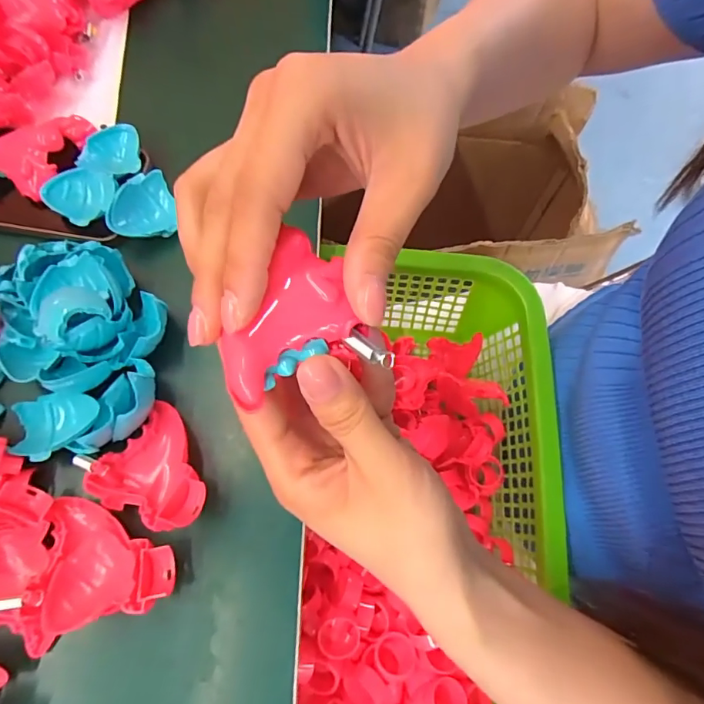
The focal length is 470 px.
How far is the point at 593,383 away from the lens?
0.30 meters

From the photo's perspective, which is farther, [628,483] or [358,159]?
[628,483]

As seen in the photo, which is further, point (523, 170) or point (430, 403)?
point (523, 170)

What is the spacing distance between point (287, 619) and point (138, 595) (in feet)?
0.24

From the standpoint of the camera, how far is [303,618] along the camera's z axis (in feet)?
0.95

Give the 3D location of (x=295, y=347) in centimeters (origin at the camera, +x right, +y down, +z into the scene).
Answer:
(-2.0, -0.1, 16.4)

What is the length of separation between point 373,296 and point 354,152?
51mm

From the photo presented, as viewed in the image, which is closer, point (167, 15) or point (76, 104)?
point (76, 104)

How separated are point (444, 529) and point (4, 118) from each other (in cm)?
38.3

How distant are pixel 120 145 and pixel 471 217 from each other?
30.31 inches

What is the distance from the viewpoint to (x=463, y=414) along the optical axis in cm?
39.8

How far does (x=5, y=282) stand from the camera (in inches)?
11.07

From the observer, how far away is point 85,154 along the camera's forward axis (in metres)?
0.31

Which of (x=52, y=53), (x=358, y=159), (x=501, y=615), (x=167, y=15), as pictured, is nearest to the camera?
(x=358, y=159)

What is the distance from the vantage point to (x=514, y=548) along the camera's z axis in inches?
13.29

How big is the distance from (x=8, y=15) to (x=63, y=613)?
39.1 cm

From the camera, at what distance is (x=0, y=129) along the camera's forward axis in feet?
1.06

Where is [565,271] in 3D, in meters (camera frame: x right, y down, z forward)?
(0.308, -0.116, 0.671)

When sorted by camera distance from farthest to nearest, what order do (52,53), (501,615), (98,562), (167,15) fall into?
(167,15)
(52,53)
(98,562)
(501,615)

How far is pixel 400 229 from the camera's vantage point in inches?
6.30

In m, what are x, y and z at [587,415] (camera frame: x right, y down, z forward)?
(0.151, 0.041, 0.299)

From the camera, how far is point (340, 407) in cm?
16.8

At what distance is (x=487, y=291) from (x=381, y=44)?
1.41 meters
